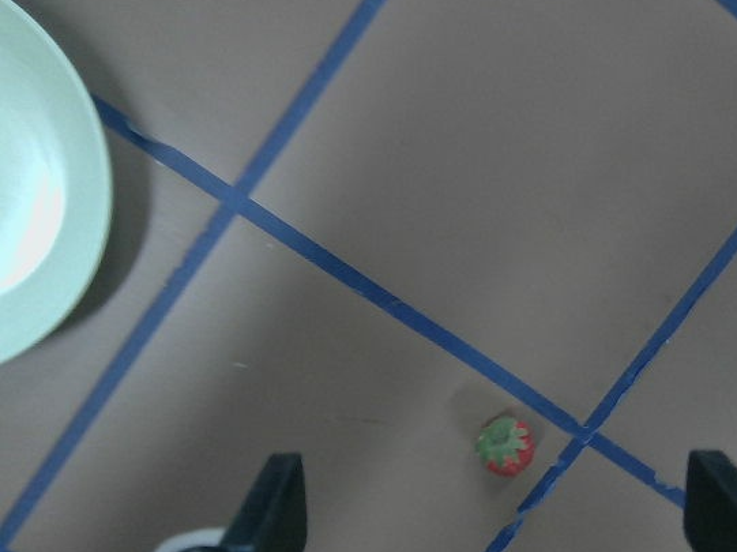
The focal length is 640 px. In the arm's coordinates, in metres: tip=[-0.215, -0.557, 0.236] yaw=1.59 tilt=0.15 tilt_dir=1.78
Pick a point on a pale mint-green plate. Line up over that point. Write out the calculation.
Pale mint-green plate: pixel (56, 177)
Spot straight below the gripper: (422, 322)
Error right in the picture ≈ -0.179 m
Error up in the picture ≈ 0.081 m
Picture right, in the arm's axes = (cos(yaw), sin(yaw)) = (cos(1.59), sin(1.59)) = (-0.019, 1.000)
Picture up, in the arm's axes = (-sin(yaw), cos(yaw)) = (-1.000, -0.019)
Move = error right * picture right + error up * picture up = -0.179 * (-0.019, 1.000) + 0.081 * (-1.000, -0.019) = (-0.078, -0.181) m
Target = tip + move = (-0.215, -0.557) + (-0.078, -0.181) = (-0.293, -0.738) m
Distance to move = sqrt((-0.078)^2 + (-0.181)^2) = 0.197 m
Already lined up (within 0.02 m)? 0.197 >= 0.02, so no
